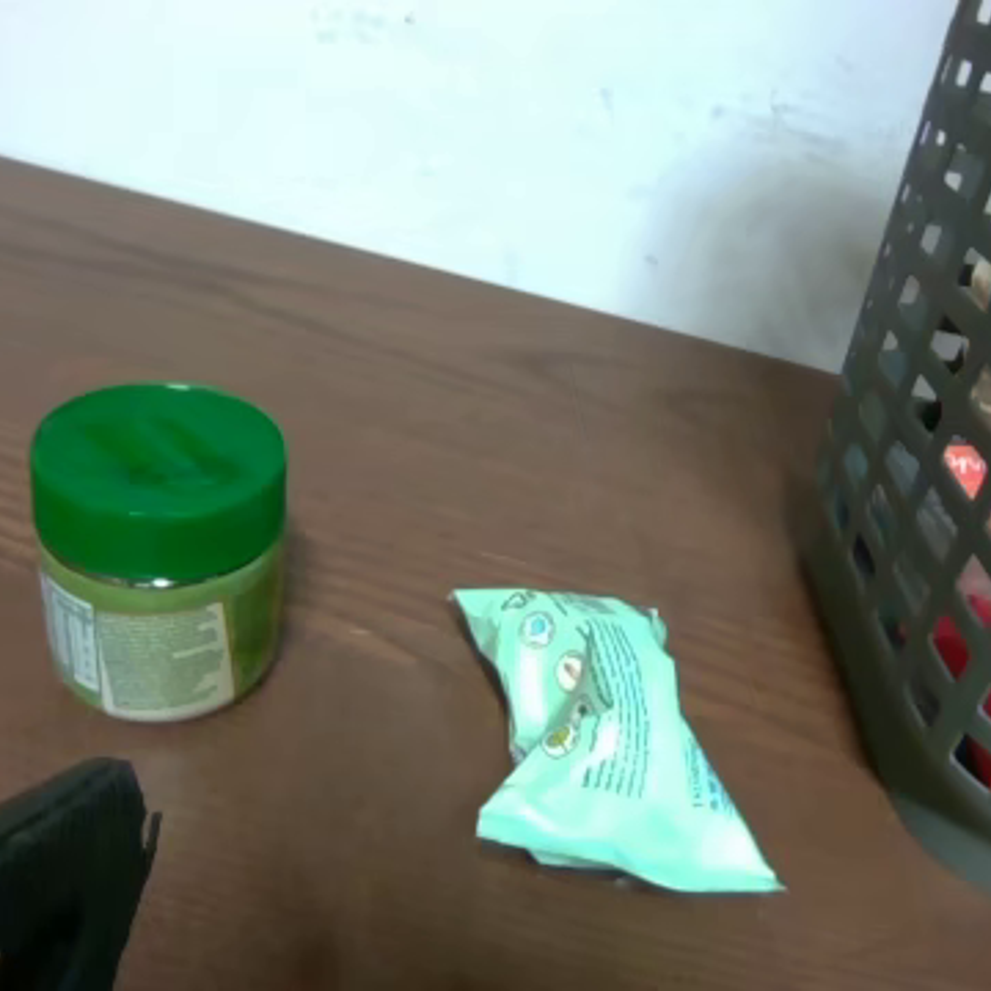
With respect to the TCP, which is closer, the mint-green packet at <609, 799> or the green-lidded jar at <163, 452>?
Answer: mint-green packet
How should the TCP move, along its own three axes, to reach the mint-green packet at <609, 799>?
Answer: 0.009 m to the right, 0.107 m down, 0.109 m forward
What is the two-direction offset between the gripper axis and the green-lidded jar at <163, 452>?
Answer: 0.113 m to the left, 0.024 m down
